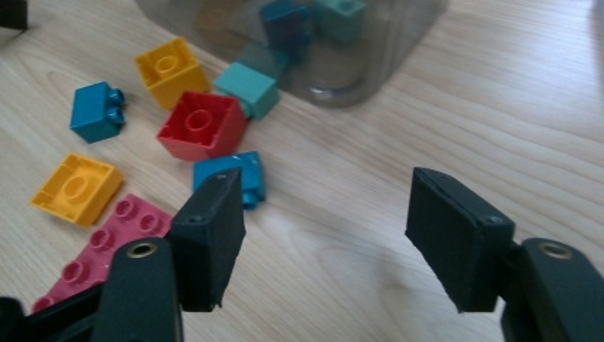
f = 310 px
(1) Is the separation between the pink plate at column 107, row 245 and the camera under 0.1 m? Return JSON.
Solution: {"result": false}
(2) How far is the pink plate at column 107, row 245 away from the spot at column 432, row 76 in m? Round it. Return JSON.
Solution: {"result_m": 0.19}
(3) Is the small blue brick at column 250, row 170 nearer to the point the photo was taken from than the spot at column 114, row 99? Return JSON.
Solution: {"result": true}
(4) the depth at the spot at column 432, row 76 in m? Round it. Return JSON.
Solution: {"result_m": 0.18}
(5) Tell me if the spot at column 419, row 86 is beyond 0.3 m from the camera. Return JSON.
Solution: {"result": false}
(6) depth of the spot at column 76, row 124
Give it in m. Round it. Return JSON.
Solution: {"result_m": 0.17}
(7) Could you figure out which of the spot at column 289, row 302 and the spot at column 553, row 101 is farther away? Return JSON.
Solution: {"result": "spot at column 553, row 101"}
